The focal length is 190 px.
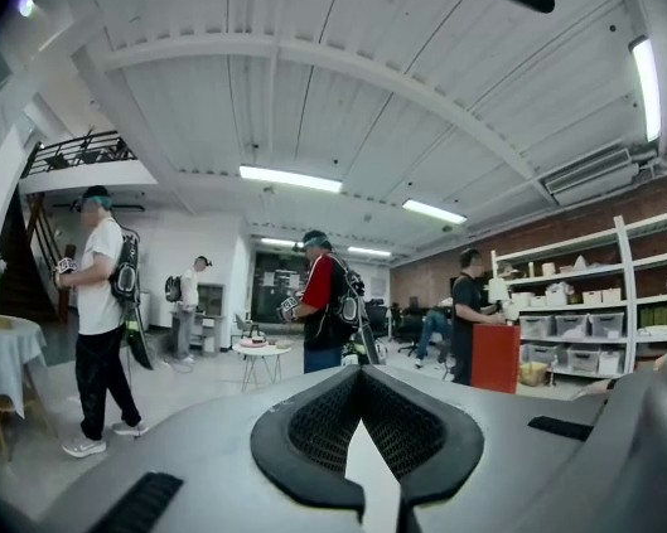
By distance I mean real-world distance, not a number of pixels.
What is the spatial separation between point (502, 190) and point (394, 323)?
4.035 m

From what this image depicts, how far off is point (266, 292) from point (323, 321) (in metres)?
4.472

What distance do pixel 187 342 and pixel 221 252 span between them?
1.856 metres

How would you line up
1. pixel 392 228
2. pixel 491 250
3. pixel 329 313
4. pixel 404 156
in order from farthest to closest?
pixel 392 228 → pixel 491 250 → pixel 404 156 → pixel 329 313

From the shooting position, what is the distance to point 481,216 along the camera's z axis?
3.150 m

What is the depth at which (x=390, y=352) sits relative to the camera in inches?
154.06

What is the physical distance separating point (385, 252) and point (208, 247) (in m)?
4.217

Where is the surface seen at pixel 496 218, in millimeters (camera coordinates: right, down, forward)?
(3342, -1031, 3084)

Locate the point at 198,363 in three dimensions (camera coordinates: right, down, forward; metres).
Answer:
(-2.154, 1.498, 2.518)

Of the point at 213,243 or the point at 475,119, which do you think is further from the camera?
the point at 213,243

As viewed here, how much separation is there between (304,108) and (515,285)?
3.948 meters

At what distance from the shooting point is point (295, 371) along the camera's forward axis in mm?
2720

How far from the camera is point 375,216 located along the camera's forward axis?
3822mm

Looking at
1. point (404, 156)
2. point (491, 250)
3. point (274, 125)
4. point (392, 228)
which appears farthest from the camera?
point (392, 228)

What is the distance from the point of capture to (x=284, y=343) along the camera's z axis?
1.694 m

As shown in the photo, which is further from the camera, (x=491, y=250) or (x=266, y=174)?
(x=491, y=250)

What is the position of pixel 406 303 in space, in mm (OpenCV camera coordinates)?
(2154, 1088, 5307)

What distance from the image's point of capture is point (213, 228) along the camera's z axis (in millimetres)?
3764

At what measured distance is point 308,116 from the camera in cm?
169.6

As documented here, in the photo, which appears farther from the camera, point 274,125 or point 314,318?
point 274,125

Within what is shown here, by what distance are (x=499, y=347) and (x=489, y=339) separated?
51 millimetres

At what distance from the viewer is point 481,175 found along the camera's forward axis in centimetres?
213.2

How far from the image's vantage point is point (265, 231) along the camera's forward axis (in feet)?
16.011
